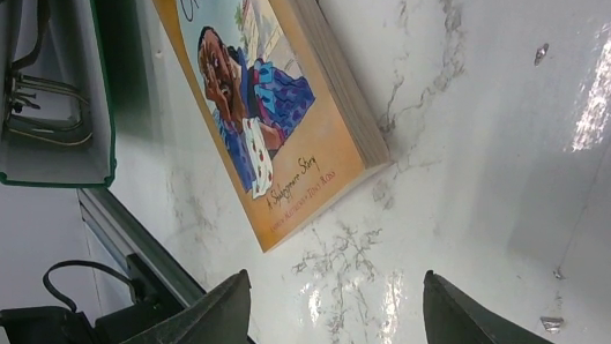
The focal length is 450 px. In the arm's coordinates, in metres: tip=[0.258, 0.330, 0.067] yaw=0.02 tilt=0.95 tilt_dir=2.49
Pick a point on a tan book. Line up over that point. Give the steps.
Tan book: pixel (289, 117)
Going straight down, the gripper lands at: (436, 242)
Error right in the picture ≈ -0.076 m
Error up in the picture ≈ 0.046 m
Picture right, in the arm's axes = (cos(yaw), sin(yaw)) = (cos(0.02), sin(0.02)) = (1.000, 0.020)
Picture up, in the arm's axes = (-sin(yaw), cos(yaw)) = (-0.020, 1.000)
Move = error right * picture right + error up * picture up = -0.076 * (1.000, 0.020) + 0.046 * (-0.020, 1.000) = (-0.077, 0.044) m
Target = tip + move = (0.258, 0.330) + (-0.077, 0.044) = (0.181, 0.374) m
Length of the move = sqrt((-0.077)^2 + 0.044^2) = 0.089 m
Already lined up (within 0.02 m)? 0.089 >= 0.02, so no
